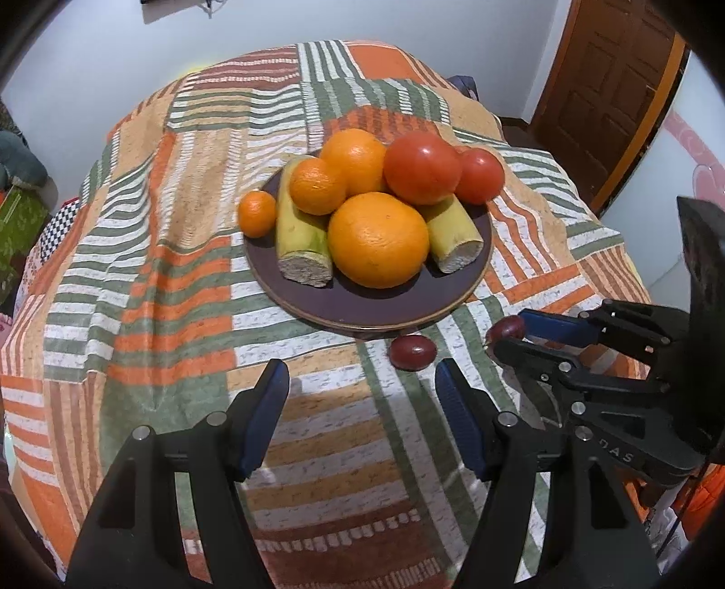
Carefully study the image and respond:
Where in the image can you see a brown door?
(602, 91)

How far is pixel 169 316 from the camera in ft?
0.56

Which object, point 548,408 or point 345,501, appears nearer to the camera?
point 345,501

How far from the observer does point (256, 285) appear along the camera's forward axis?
0.18 meters

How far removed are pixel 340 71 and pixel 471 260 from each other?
1.343 ft

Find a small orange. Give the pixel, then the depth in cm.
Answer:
[257, 214], 17.4 cm

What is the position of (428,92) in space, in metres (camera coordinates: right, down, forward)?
(0.102, -0.314, 0.347)

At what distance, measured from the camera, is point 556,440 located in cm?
5.7

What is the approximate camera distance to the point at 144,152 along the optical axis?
0.836 ft

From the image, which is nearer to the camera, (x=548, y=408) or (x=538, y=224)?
(x=548, y=408)

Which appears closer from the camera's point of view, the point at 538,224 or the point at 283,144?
the point at 538,224

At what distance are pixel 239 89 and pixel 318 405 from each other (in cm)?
42.7

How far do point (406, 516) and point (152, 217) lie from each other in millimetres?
307

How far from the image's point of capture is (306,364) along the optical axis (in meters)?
0.16

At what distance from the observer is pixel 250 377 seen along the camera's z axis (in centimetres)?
15.1

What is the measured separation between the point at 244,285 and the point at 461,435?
16.5cm

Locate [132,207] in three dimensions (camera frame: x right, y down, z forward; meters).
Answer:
(-0.274, -0.100, 0.235)

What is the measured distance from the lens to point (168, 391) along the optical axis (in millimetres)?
146

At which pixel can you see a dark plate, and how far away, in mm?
[375,313], 170 mm

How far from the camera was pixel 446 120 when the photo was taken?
0.35 meters
